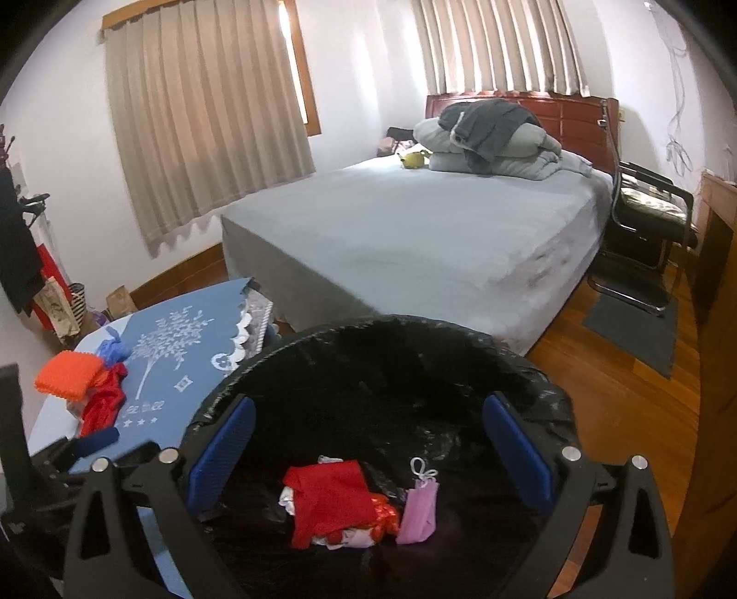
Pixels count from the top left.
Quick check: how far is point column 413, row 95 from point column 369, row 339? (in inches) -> About 120.5 inches apart.
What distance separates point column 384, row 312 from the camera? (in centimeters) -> About 48.1 centimeters.
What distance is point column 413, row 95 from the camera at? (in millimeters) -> Roughly 2277 millimeters from the viewpoint.
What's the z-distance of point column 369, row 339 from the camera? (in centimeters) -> It's 31.6 centimeters away.
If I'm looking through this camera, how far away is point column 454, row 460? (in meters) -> It's about 0.284 meters away.
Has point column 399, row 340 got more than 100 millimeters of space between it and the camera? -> yes
